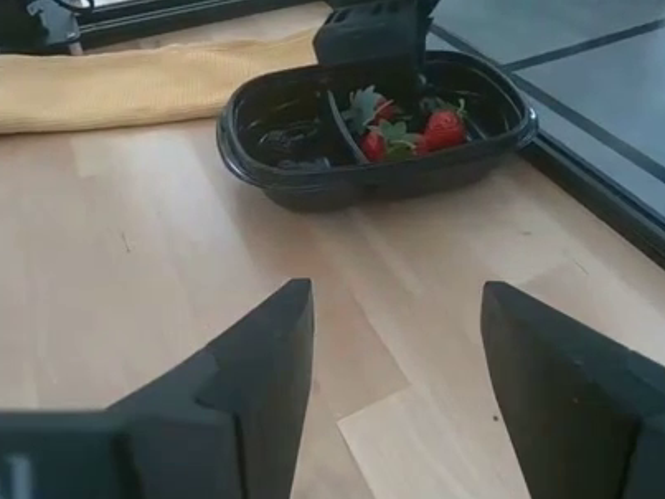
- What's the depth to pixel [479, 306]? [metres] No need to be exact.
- Somewhere near 0.33 metres.
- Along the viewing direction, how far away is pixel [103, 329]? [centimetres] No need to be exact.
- I'd estimate 33 centimetres.
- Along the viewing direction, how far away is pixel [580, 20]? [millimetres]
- Looks like 2561 millimetres.
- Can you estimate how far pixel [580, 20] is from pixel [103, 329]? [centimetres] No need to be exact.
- That's roughly 288 centimetres.
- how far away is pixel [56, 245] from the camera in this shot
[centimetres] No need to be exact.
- The depth is 38 centimetres.
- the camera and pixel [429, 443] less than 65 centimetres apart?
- yes
